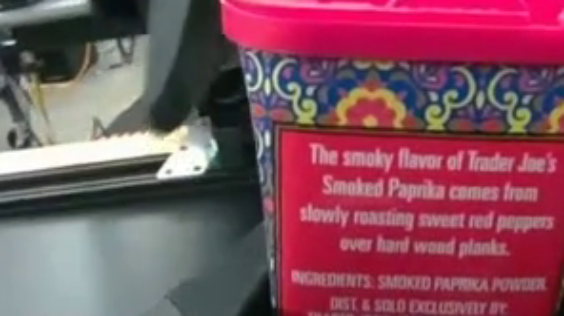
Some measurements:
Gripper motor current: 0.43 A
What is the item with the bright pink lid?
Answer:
A smoked paprika container
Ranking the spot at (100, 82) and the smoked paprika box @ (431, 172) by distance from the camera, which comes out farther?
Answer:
The spot at (100, 82)
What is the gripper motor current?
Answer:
0.43 A
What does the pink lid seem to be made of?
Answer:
Plastic
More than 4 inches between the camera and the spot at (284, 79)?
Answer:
No
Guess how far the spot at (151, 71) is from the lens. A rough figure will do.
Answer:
6 inches
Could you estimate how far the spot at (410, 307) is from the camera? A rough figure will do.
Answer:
3 inches
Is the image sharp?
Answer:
No, it is somewhat blurry, though the larger text is readable.
